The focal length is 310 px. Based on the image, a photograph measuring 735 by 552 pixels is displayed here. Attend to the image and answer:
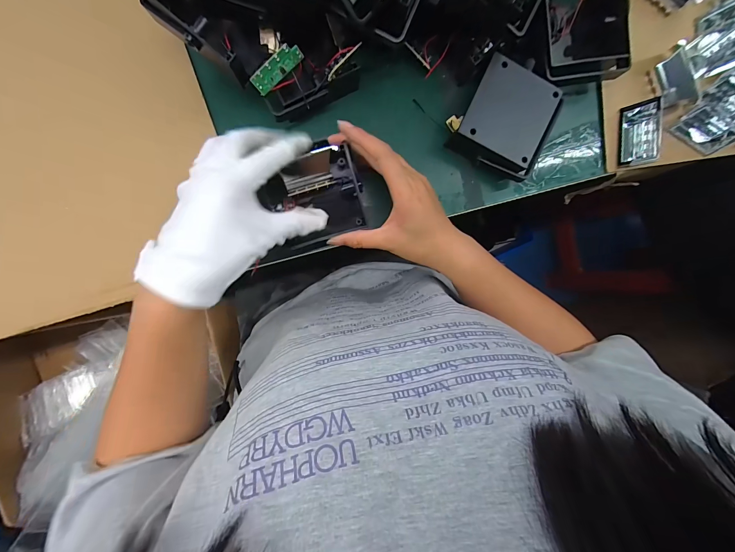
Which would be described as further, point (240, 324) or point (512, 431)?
point (240, 324)

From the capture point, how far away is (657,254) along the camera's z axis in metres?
0.80

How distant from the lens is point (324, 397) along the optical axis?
20.6cm

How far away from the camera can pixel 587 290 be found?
3.380ft

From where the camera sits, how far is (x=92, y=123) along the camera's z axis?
0.49m

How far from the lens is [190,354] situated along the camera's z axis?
26.2 cm

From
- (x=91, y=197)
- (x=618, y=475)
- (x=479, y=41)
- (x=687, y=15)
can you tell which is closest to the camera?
(x=618, y=475)

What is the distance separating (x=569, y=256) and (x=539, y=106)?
890mm

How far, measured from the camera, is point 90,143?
0.51 m

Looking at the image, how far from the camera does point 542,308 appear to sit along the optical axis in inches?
13.76

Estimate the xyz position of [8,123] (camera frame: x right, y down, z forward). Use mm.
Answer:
(-479, -203, 414)

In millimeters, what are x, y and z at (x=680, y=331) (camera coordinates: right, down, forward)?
(808, 141, 798)

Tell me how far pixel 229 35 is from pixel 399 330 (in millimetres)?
290

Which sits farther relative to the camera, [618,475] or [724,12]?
[724,12]

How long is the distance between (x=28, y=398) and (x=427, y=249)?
78.9 centimetres

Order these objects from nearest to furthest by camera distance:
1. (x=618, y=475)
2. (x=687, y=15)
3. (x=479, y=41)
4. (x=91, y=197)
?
(x=618, y=475), (x=479, y=41), (x=687, y=15), (x=91, y=197)

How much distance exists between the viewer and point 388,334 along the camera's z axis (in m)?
0.24

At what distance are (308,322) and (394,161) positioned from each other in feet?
0.54

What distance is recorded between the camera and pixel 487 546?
14.6 cm

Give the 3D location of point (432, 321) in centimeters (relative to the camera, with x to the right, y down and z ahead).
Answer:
(5.3, 3.7, 25.2)

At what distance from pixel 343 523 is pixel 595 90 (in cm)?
47.0

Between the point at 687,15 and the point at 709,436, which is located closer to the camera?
the point at 709,436

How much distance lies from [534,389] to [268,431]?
173 millimetres
